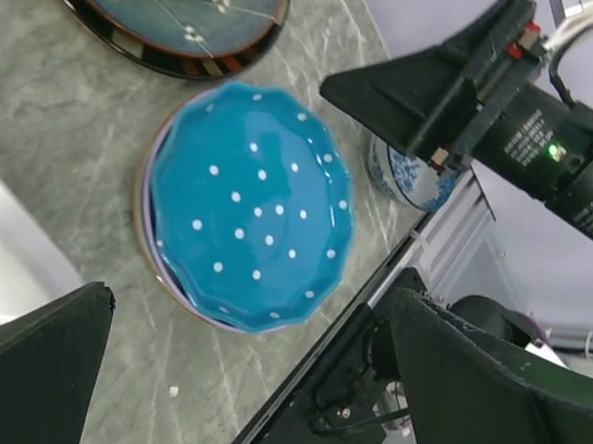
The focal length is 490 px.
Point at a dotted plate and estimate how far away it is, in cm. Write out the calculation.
Pixel: (253, 185)
Edge pixels: (248, 86), (256, 331)
Span in pixels = sqrt((256 - 248)**2 + (331 - 86)**2) = 245 px
Real span ~ 19.2 cm
Depth = focal length * real span / span in pixels = 490 * 19.2 / 245 = 38.4 cm
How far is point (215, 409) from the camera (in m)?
0.407
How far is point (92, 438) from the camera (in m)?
0.346
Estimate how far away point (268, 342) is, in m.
0.444
